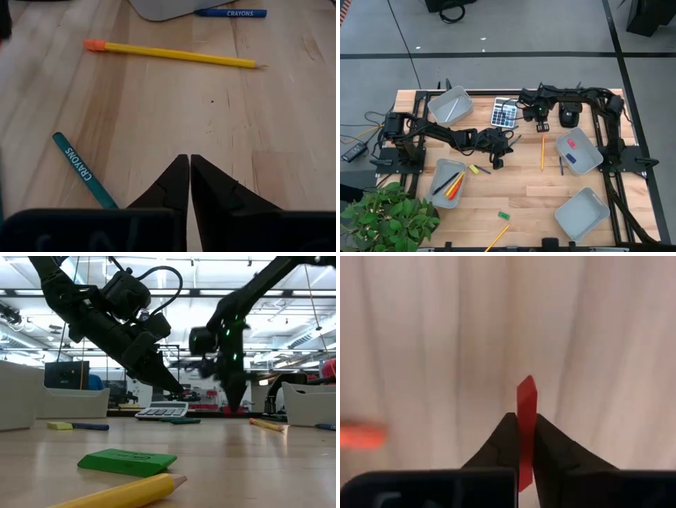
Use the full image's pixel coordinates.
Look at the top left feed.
* **TCP correction for the blue crayon at column 231, row 13:** Right: 6.1 centimetres / up: 9.3 centimetres
* **TCP correction for the long yellow pencil at column 174, row 54:** Left: 0.8 centimetres / up: 4.7 centimetres
* **the blue crayon at column 231, row 13 axial distance ahead of gripper:** 20.8 centimetres
